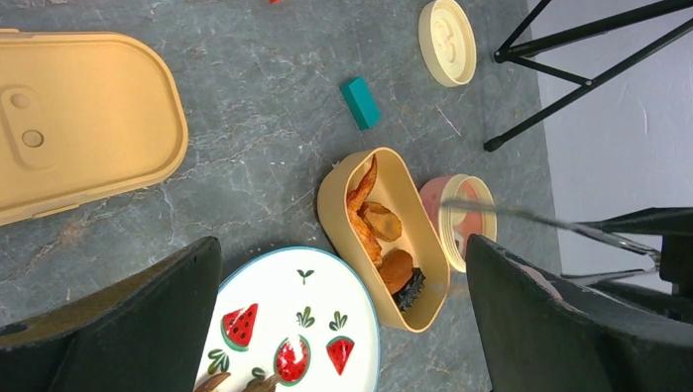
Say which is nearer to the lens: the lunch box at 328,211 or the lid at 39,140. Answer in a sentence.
Between the lunch box at 328,211 and the lid at 39,140, the one more in the foreground is the lid.

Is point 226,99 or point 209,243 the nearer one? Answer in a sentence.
Between point 226,99 and point 209,243, the one that comes first in depth is point 209,243.

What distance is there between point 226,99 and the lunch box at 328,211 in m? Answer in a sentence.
In the real scene, point 226,99 and the lunch box at 328,211 are separated by 0.127 meters, point to point.

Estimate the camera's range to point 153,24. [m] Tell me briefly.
From the lens, point 153,24 is about 0.300 meters away.

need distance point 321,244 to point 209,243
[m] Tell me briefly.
distance from point 321,244 to point 209,243 is roughly 0.266 meters

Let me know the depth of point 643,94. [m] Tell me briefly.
Point 643,94 lies at roughly 0.766 meters from the camera.

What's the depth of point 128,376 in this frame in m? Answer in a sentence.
From the viewpoint of this photo, point 128,376 is 0.085 meters away.

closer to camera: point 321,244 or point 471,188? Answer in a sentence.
Looking at point 321,244 and point 471,188, the camera sits closer to point 321,244.

